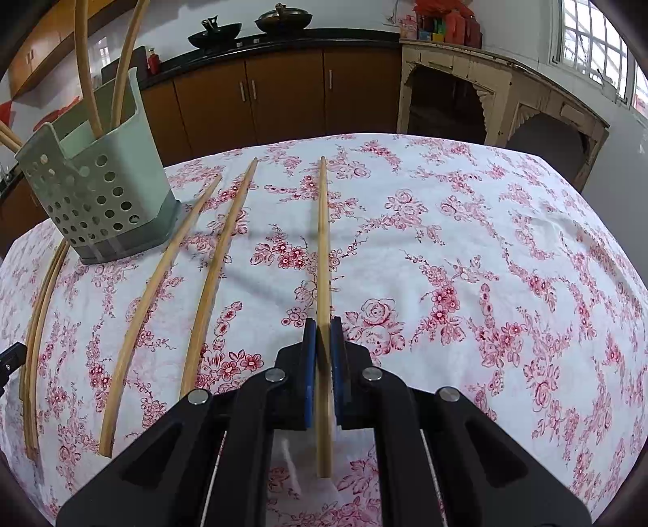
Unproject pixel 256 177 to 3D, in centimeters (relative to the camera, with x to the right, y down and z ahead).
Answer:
(-6.8, -8.6, 23.3)

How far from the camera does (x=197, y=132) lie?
1.08 meters

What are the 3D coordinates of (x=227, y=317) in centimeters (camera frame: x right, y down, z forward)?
(-5.7, 3.1, 13.7)

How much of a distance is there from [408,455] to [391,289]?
0.11 meters

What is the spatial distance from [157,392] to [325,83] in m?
1.34

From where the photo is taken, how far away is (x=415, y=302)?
0.14 metres

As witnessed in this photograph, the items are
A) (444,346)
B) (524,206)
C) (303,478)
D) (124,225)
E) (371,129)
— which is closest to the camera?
(303,478)

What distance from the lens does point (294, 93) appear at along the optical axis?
1040 millimetres

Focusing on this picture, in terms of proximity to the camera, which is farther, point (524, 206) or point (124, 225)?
point (524, 206)

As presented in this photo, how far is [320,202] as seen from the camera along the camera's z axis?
7.88 inches

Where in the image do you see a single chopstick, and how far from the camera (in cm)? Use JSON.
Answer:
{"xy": [322, 243], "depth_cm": 17.0}

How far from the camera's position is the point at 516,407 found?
9.2cm

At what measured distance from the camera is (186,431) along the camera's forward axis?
49mm

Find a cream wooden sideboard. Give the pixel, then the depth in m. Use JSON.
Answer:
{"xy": [486, 93], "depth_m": 0.490}

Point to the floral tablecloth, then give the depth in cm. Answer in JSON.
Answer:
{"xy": [486, 243], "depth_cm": 17.2}

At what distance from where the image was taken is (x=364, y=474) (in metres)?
0.08

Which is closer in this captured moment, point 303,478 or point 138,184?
point 303,478

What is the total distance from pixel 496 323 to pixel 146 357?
0.22 m

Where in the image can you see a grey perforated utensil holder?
(101, 190)

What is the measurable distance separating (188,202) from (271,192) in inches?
3.36

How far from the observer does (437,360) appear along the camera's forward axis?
0.383 feet
